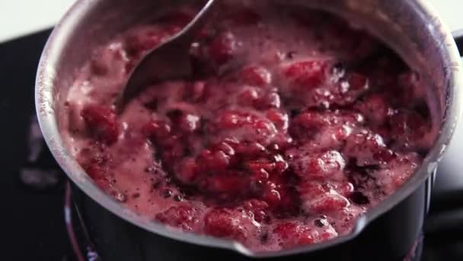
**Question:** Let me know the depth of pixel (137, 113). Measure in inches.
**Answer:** 17.3 in

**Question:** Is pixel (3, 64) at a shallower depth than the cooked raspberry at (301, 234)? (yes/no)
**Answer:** No

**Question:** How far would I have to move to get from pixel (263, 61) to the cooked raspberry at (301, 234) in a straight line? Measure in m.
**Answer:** 0.102 m

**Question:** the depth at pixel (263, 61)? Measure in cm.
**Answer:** 45.8 cm

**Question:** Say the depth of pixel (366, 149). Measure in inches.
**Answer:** 16.4 in

